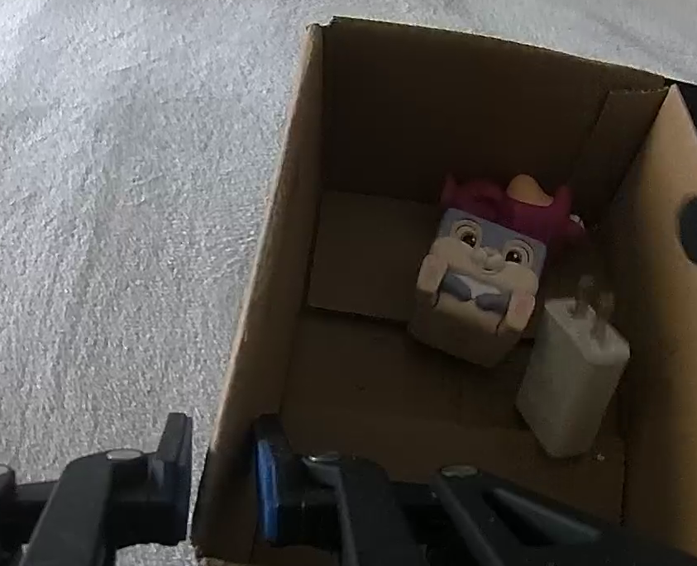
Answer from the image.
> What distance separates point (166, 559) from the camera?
18.3 cm.
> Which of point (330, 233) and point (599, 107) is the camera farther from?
Point (330, 233).
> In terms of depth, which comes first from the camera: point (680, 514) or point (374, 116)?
Point (680, 514).
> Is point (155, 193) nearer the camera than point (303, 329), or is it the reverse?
Point (303, 329).
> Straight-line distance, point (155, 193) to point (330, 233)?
9.1 cm.
